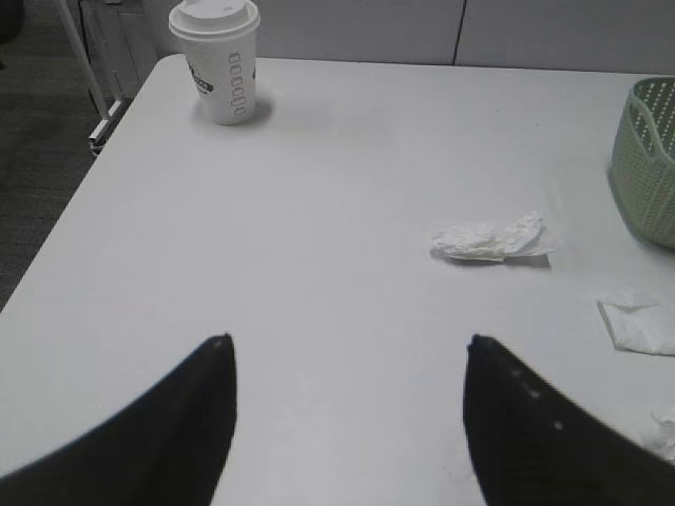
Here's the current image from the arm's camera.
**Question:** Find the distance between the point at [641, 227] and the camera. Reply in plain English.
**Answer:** Its depth is about 46.9 cm.

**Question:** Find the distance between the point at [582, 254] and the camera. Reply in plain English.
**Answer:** Its depth is about 46.4 cm.

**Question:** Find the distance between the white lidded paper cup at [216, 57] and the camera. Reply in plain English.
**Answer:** Its depth is about 53.2 cm.

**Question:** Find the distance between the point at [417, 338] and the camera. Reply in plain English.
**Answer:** Its depth is about 40.4 cm.

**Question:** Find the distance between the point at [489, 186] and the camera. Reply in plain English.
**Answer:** Its depth is about 53.0 cm.

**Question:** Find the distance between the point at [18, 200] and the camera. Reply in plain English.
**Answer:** Its depth is about 143.6 cm.

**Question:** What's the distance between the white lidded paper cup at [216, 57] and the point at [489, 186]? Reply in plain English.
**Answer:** Straight line: 30.8 cm.

